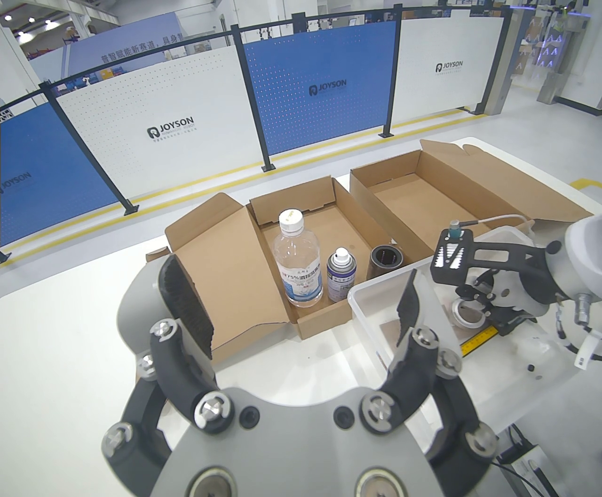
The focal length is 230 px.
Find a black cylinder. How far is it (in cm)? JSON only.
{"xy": [383, 260], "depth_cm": 37.9}
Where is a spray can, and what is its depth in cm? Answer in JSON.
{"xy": [341, 275], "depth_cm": 33.4}
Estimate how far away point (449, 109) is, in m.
2.667
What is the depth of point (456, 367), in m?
0.077
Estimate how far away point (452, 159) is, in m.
0.561
